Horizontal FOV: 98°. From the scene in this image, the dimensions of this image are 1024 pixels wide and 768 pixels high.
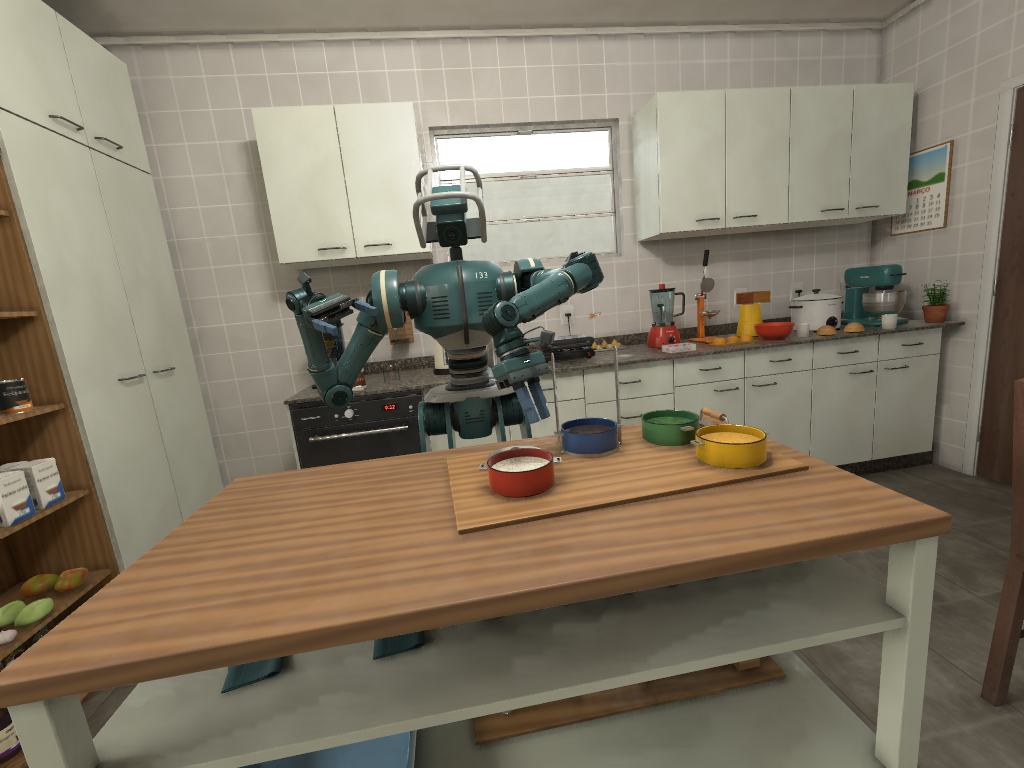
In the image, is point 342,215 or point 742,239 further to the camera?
point 742,239

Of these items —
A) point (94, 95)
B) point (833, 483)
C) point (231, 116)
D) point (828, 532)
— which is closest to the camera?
point (828, 532)

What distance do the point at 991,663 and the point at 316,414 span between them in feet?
8.07

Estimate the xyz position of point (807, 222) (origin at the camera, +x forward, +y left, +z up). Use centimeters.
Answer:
(257.5, -170.8, 93.4)

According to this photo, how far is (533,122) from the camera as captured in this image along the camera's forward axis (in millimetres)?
2540

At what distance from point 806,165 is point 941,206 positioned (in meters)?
0.81

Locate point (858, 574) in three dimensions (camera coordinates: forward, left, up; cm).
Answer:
(79.1, -61.5, -33.8)

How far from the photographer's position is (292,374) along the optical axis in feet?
8.47

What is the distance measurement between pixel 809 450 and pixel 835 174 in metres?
1.56

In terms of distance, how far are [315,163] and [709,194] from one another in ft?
6.67

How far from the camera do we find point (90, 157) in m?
1.83

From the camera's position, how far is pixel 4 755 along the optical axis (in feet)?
4.34

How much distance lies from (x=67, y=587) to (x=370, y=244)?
1766 mm

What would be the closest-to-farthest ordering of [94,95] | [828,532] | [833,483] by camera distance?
[828,532]
[833,483]
[94,95]

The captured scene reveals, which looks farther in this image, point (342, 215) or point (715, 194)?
point (715, 194)

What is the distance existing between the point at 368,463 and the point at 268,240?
192.7 cm

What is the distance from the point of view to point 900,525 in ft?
2.09

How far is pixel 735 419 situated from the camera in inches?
94.53

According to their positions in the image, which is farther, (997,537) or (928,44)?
(928,44)

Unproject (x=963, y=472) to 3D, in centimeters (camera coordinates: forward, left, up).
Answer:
(257.1, -260.6, -51.1)

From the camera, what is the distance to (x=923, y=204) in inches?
102.42

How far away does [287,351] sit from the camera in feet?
8.38

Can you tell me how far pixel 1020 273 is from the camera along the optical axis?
2.22m
